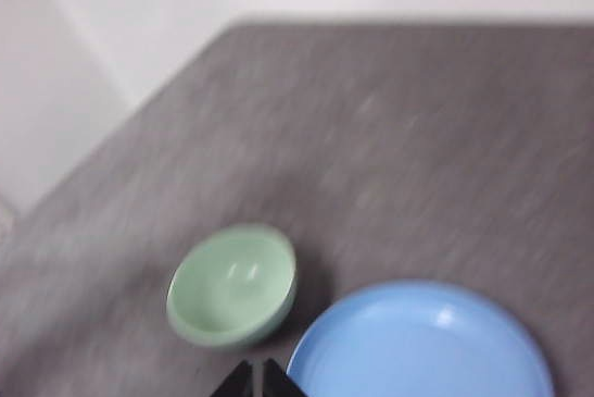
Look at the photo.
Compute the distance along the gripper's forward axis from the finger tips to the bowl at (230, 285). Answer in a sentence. The axial distance from the jaws to the bowl is 38.7 cm.
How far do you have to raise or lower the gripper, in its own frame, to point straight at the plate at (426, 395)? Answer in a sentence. The gripper's vertical error to the plate at (426, 395), expressed in its own frame, is 17.3 cm down.
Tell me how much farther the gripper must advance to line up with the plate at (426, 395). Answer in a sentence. Depth-wise, along the approach, the plate lies in front of the fingers by 22.5 cm.
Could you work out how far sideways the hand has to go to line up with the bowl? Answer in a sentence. The left-right offset of the bowl with respect to the end effector is 2.7 cm left.
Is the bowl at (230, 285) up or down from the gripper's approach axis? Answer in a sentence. In the gripper's own frame, pointing straight at the bowl at (230, 285) requires the gripper to move down.
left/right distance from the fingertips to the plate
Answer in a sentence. The arm's lateral step to align the jaws with the plate is 13.7 cm right.
